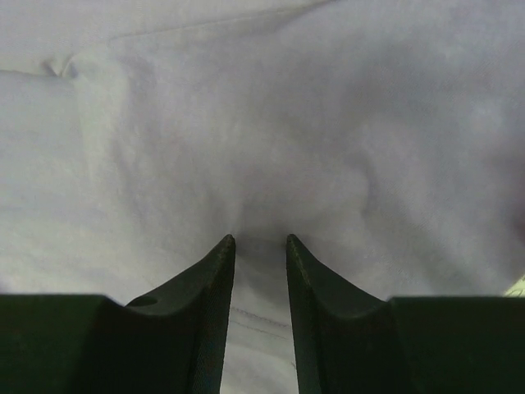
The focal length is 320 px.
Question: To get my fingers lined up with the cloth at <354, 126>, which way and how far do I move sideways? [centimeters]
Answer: right by 3.9 cm

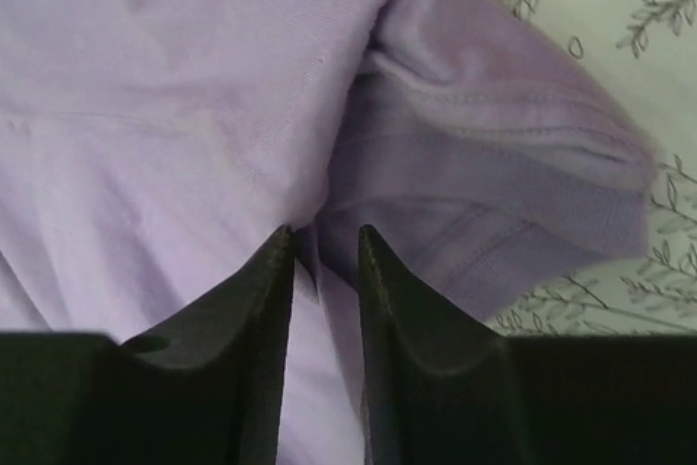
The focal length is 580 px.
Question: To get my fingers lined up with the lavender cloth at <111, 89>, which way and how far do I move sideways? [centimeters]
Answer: left by 8.4 cm

